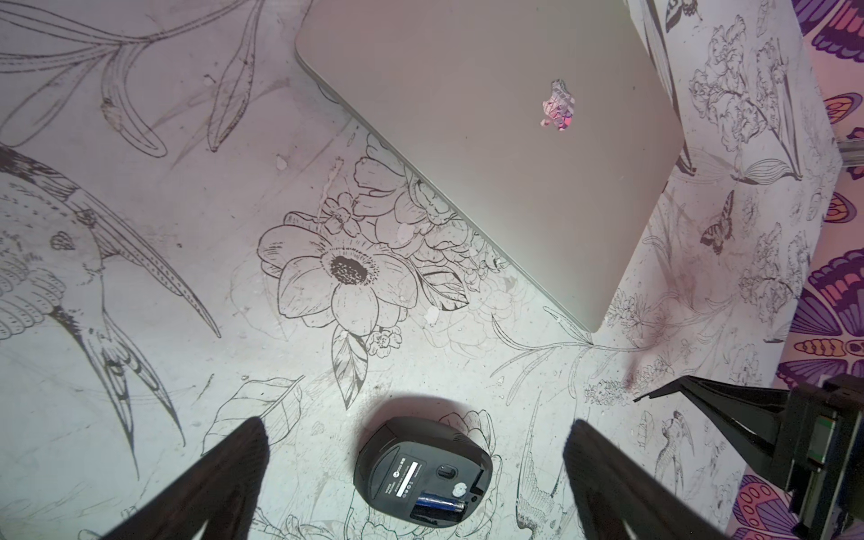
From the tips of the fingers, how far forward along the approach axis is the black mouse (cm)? 5.3
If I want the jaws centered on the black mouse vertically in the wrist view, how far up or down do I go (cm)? down: 10.8
